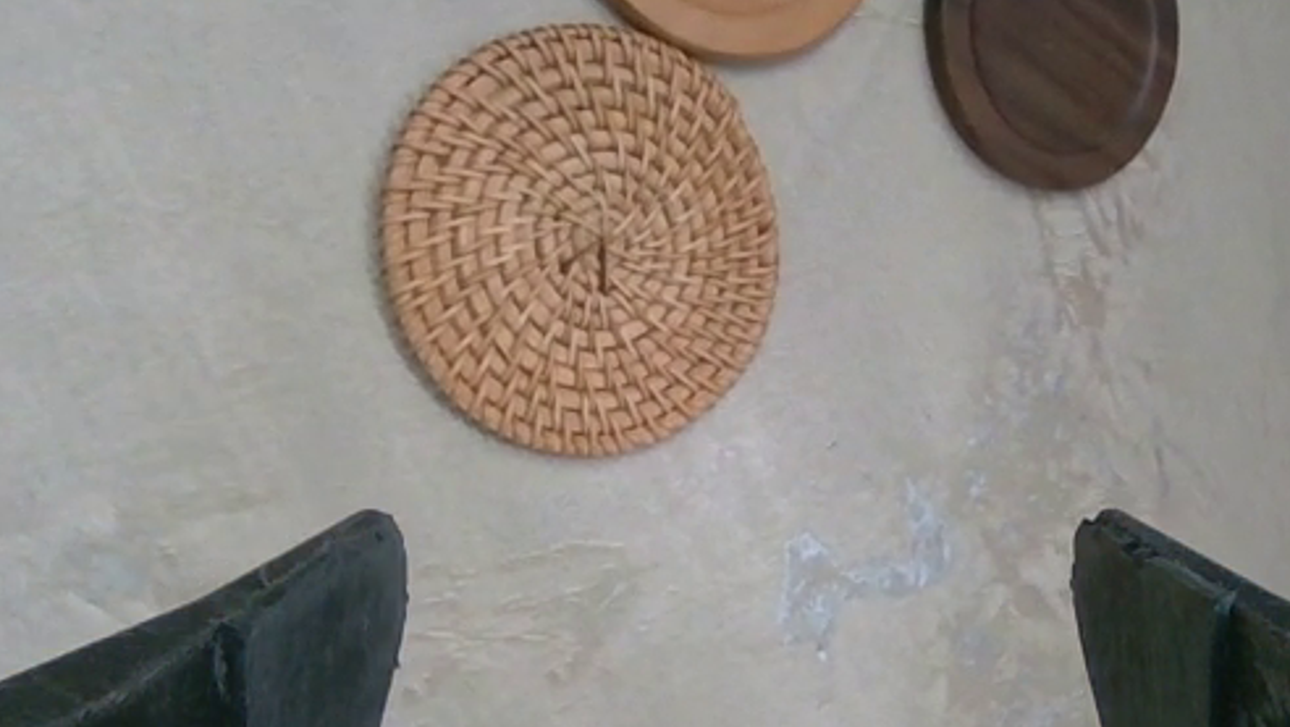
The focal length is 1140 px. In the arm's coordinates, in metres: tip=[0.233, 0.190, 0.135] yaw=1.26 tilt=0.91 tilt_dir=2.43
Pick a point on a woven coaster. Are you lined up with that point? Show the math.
Woven coaster: pixel (578, 206)
Spot straight below the gripper: (498, 442)
Offset right in the picture ≈ 0.020 m
Offset up in the picture ≈ 0.054 m
Picture right, in the arm's axes = (cos(yaw), sin(yaw)) = (cos(1.26), sin(1.26)) = (0.306, 0.952)
Picture up, in the arm's axes = (-sin(yaw), cos(yaw)) = (-0.952, 0.306)
Move = offset right × picture right + offset up × picture up = 0.020 × (0.306, 0.952) + 0.054 × (-0.952, 0.306) = (-0.045, 0.036) m
Target = tip + move = (0.233, 0.190) + (-0.045, 0.036) = (0.188, 0.226) m
Distance to move = √((-0.045)² + 0.036²) = 0.058 m
Lined up (within 0.02 m)? 0.058 ≥ 0.02, so no
